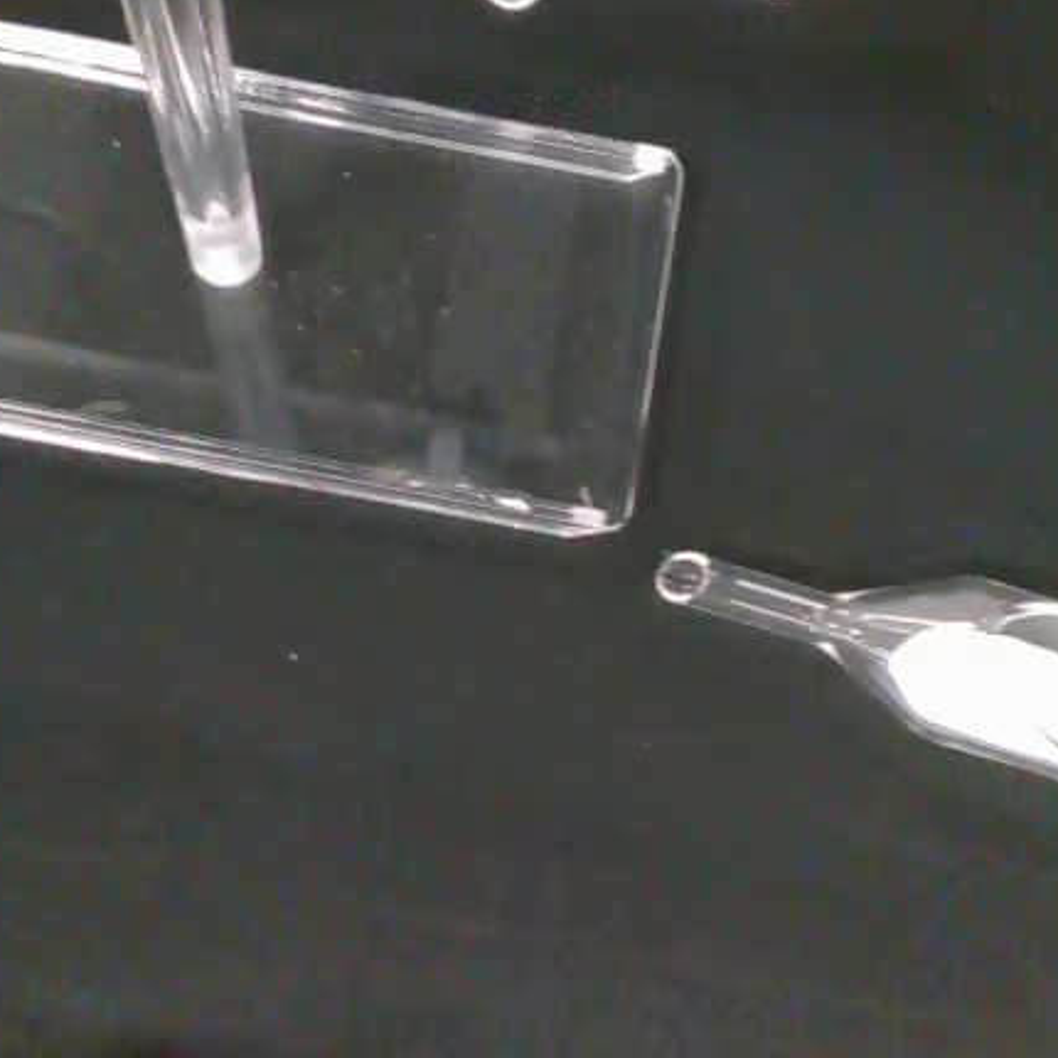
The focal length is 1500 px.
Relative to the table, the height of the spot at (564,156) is 0.0 cm.
